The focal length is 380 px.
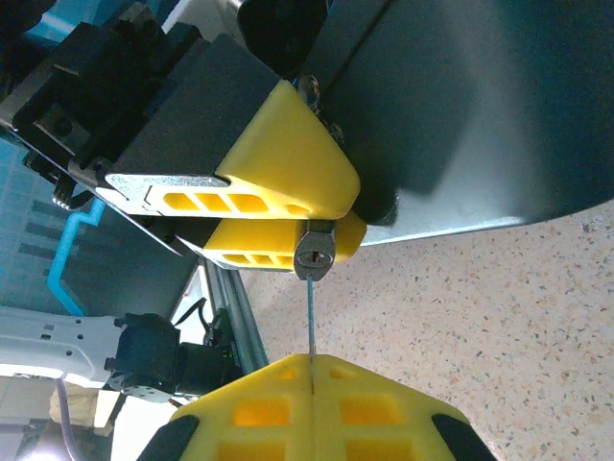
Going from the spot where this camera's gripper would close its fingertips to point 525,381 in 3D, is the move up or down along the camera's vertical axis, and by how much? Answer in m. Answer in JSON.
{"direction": "down", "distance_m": 0.045}

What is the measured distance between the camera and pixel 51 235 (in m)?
0.646

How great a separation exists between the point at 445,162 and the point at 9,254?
2.527 ft

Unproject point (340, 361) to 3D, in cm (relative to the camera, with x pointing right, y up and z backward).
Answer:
(0.7, -2.9, -8.5)

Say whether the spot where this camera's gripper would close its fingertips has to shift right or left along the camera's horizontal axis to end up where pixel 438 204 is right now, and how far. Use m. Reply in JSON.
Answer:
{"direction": "right", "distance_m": 0.034}

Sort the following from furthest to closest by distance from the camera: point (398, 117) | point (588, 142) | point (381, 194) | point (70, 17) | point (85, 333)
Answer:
point (70, 17)
point (85, 333)
point (381, 194)
point (398, 117)
point (588, 142)

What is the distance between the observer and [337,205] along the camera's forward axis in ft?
0.361

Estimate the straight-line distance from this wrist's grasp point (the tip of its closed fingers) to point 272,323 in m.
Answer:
0.358

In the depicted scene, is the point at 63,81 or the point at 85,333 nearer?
the point at 63,81

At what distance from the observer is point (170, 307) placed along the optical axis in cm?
80.3

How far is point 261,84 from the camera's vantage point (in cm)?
10.7

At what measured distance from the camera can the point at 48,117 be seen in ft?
0.376

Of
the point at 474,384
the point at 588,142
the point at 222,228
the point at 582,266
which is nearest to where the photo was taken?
the point at 588,142

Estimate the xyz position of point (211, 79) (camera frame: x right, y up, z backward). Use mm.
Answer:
(-29, 46, -111)

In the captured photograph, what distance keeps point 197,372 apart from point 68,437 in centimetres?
13.6

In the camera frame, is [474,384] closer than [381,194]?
No

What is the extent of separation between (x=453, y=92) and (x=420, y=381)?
8.64 inches

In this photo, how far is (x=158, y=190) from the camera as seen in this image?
0.359 feet

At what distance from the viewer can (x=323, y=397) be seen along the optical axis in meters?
0.069

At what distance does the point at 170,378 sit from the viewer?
0.419m

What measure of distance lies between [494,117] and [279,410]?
73 millimetres

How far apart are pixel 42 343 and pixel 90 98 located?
0.343 m

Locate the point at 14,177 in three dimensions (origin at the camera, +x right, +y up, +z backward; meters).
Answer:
(-0.461, 0.090, -0.584)

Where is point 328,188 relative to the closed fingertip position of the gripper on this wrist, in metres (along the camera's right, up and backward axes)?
(0.004, 0.048, -0.015)

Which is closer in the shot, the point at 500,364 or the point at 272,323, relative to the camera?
the point at 500,364

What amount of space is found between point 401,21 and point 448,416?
0.272 ft

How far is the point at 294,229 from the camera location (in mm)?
135
